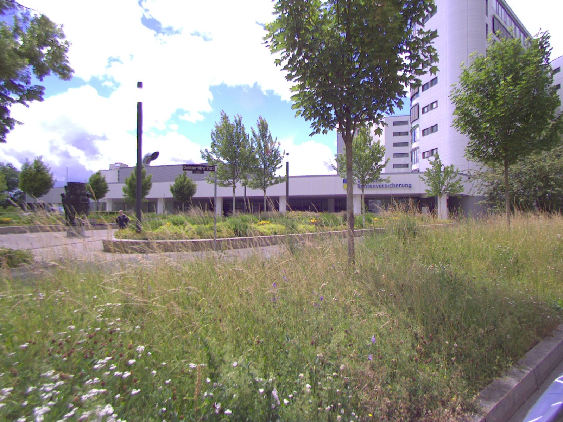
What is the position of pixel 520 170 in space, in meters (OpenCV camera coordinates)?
(13.47, -2.21, 19.51)

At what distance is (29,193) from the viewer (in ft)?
103

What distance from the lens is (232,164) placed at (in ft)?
65.5

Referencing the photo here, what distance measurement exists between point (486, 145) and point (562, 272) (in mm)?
6917

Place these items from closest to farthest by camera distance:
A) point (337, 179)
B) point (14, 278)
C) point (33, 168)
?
point (14, 278), point (33, 168), point (337, 179)

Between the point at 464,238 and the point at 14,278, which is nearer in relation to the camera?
the point at 14,278

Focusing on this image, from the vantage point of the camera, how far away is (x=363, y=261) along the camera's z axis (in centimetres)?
680

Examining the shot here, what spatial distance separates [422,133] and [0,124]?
51913 mm

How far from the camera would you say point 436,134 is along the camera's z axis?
49.1 meters

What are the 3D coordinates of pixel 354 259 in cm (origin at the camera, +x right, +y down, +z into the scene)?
(138, 88, 663)

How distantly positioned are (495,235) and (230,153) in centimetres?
1481

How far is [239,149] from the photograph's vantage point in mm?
19606

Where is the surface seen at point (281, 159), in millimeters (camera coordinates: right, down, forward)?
(8, -3336, 23210)

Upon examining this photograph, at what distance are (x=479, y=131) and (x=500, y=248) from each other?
6653 mm

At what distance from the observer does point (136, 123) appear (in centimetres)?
1350

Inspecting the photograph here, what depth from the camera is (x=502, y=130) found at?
34.9ft

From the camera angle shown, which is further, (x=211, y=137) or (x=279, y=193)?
(x=279, y=193)

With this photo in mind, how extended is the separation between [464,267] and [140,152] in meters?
11.8

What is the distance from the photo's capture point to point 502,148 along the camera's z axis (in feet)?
38.7

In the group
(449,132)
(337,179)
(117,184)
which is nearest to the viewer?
(337,179)

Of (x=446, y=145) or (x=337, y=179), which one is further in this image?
(x=446, y=145)

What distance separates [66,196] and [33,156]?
13221 millimetres

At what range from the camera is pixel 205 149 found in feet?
66.3
